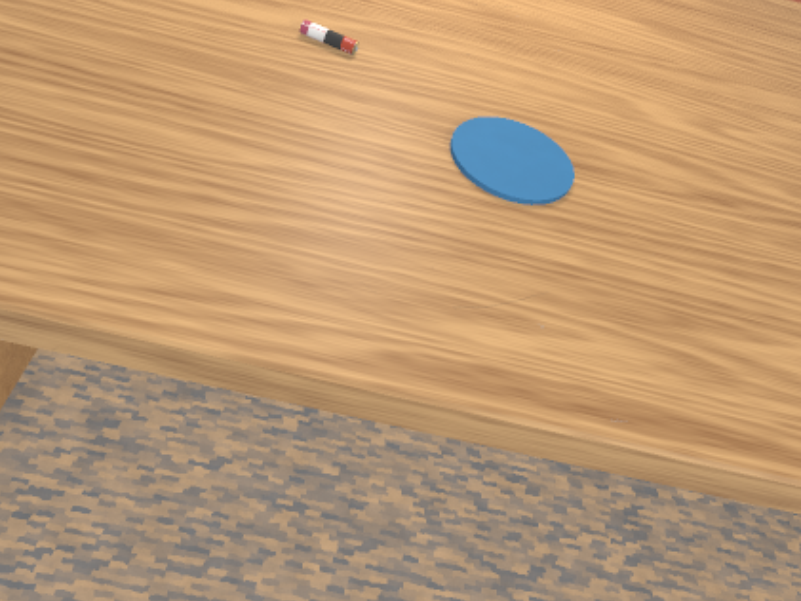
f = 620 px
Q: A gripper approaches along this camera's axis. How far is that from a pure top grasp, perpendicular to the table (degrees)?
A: 41 degrees.
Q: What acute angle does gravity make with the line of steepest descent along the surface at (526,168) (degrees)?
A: 90 degrees.
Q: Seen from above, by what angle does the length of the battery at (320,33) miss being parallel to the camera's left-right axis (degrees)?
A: 21 degrees.
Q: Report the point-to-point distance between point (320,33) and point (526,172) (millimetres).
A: 185 mm.
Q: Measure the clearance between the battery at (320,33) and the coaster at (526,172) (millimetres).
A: 101 mm.
